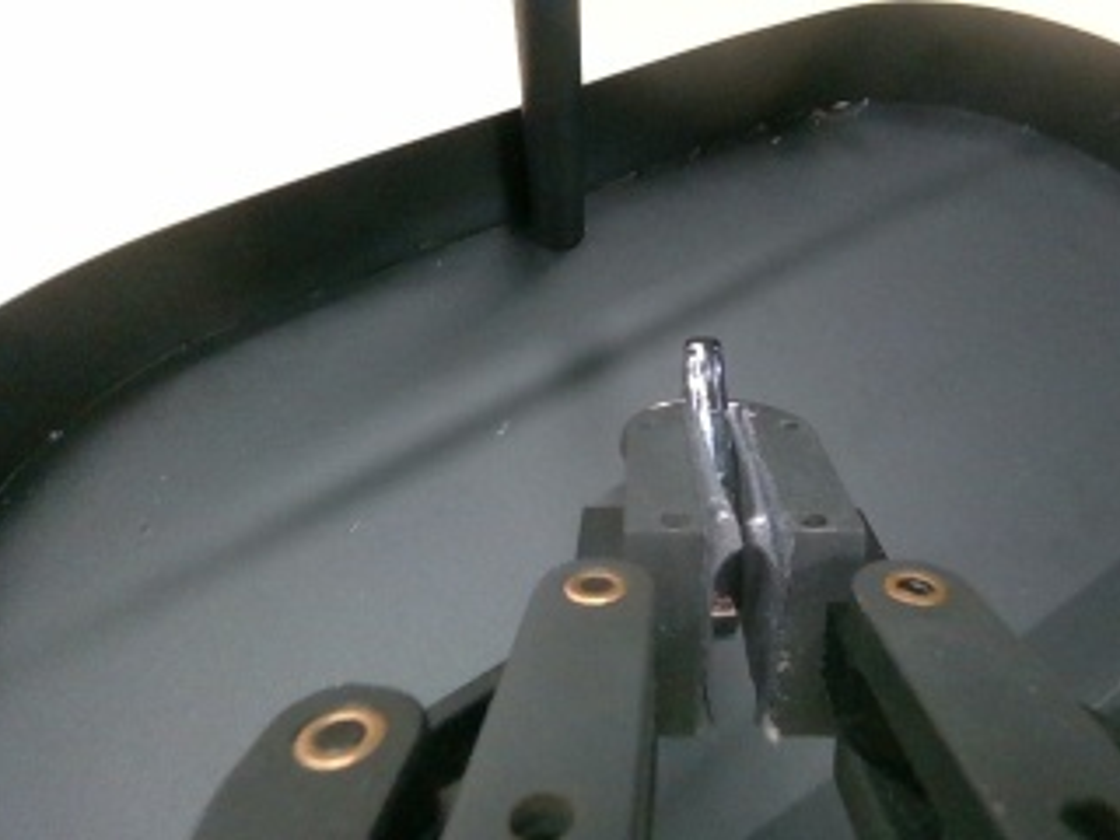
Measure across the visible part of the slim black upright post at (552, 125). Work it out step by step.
Real size ~ 1.1 cm
Endpoints: (521, 126), (577, 125)
Size in the image = sqrt((577 - 521)**2 + (126 - 125)**2) = 56 px
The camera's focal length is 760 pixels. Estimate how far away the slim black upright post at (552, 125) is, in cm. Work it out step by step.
Depth = focal length * real size / size in the image = 760 * 1.1 / 56 = 14.9 cm
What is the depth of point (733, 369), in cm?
16.3
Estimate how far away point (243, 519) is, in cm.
13.8
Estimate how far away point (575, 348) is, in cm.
16.2
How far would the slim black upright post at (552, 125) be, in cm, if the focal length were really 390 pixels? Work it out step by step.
Depth = focal length * real size / size in the image = 390 * 1.1 / 56 = 7.7 cm
